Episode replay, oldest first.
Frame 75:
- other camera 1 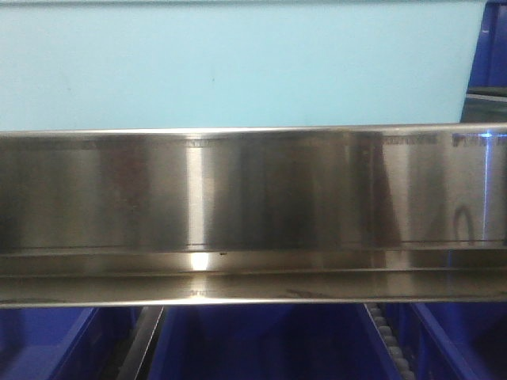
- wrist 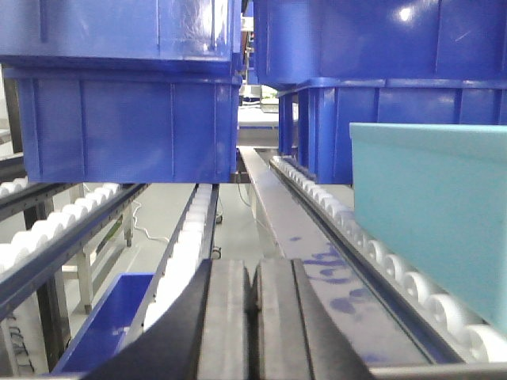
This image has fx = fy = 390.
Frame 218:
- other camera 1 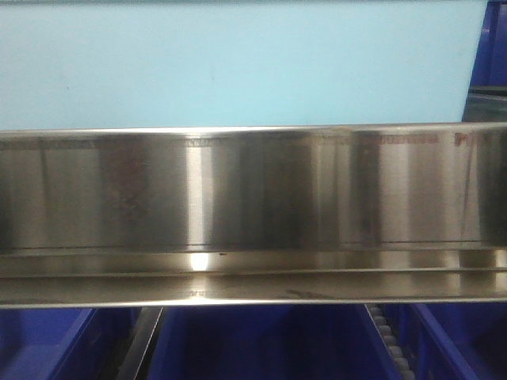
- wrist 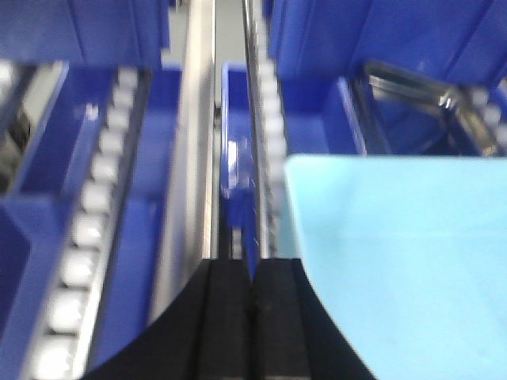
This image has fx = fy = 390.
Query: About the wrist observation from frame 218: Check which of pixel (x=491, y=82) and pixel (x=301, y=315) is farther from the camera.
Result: pixel (x=491, y=82)
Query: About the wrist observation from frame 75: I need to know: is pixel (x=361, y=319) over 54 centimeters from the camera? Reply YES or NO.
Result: NO
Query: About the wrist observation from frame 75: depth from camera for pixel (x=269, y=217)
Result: 41.9 centimeters
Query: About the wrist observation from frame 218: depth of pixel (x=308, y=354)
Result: 7.6 centimeters
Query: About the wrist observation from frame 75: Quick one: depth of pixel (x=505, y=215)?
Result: 17.8 centimeters
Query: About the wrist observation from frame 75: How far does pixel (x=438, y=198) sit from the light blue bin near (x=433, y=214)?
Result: 1.2 centimeters
